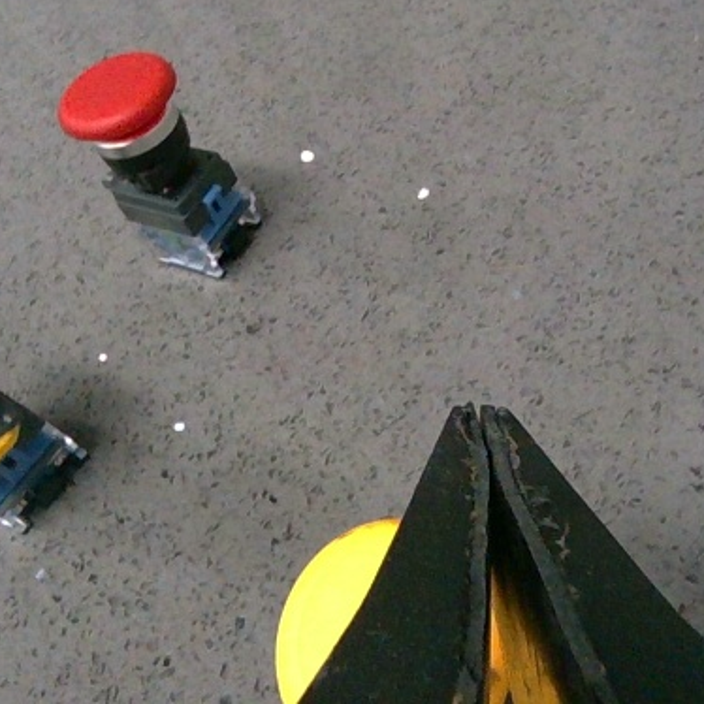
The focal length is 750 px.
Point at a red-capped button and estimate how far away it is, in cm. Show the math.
Pixel: (117, 100)
Edge pixels: (58, 119), (176, 79)
Span in the image = √((176 − 58)² + (119 − 79)²) = 125 px
Real span ≈ 3.6 cm
Distance = focal length × real span / span in the image = 750 × 3.6 / 125 = 21.6 cm
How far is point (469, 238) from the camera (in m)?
0.25
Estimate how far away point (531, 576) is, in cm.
7.1
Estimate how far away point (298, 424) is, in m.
0.22
